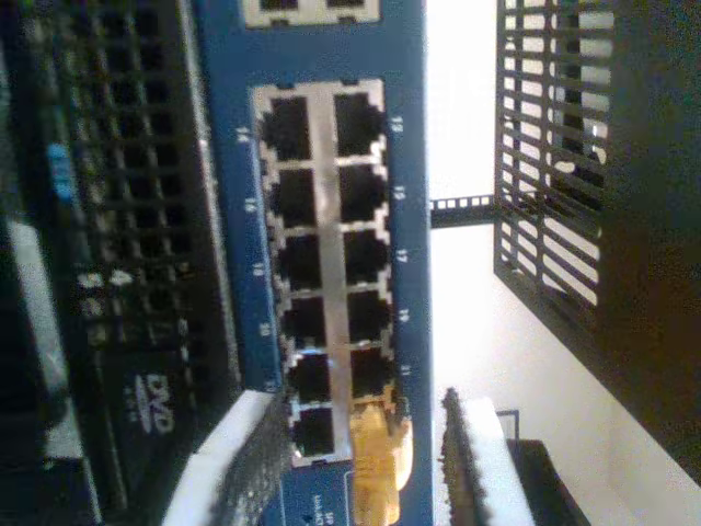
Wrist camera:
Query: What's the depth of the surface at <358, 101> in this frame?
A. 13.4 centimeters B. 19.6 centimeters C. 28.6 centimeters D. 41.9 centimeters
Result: A.
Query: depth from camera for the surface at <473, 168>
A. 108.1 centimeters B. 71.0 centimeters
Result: A.
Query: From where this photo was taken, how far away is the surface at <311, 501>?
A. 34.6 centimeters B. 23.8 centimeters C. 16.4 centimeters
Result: C.
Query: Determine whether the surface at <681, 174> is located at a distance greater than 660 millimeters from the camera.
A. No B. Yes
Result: A.
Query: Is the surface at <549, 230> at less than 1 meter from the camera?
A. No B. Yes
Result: B.
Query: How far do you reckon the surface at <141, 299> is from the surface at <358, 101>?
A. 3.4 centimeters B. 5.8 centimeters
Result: B.
